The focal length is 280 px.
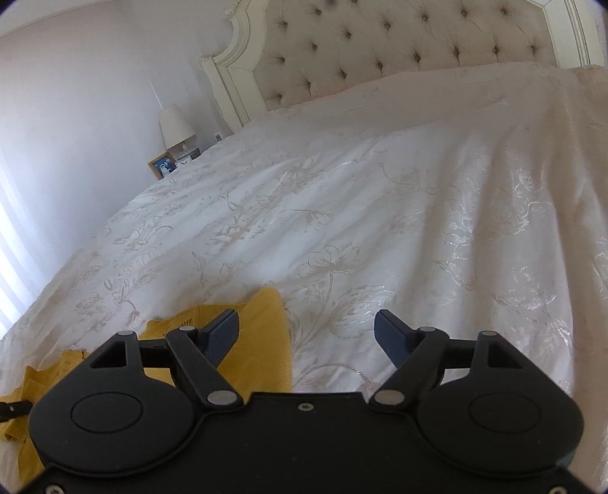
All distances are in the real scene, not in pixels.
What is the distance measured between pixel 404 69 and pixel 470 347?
110.7 centimetres

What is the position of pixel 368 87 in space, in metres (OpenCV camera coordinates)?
(0.187, -0.498, 0.747)

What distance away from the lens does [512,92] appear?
1.349 ft

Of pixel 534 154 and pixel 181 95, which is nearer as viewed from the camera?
pixel 534 154

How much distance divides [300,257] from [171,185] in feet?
2.199

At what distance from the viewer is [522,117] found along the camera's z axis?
344 mm

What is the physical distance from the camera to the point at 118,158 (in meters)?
1.330

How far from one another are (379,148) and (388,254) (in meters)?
0.228

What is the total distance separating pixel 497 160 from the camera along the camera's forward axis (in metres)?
0.297

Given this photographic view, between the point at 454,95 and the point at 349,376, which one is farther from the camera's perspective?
the point at 454,95

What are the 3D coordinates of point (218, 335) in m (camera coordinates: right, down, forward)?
(-0.037, 0.035, 0.111)

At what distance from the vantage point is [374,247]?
0.282m

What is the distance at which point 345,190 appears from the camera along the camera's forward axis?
377mm

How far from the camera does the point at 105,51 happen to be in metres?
1.091

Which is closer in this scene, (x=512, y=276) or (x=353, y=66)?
(x=512, y=276)

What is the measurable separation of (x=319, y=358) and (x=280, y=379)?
3.4cm

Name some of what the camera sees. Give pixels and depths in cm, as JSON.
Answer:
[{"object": "tufted cream headboard", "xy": [380, 46], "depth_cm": 84.3}, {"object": "white flower-embroidered bed cover", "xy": [342, 228], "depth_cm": 32.5}, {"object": "lamp", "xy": [176, 125], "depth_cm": 142.9}]

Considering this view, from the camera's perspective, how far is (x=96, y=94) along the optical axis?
1.130m
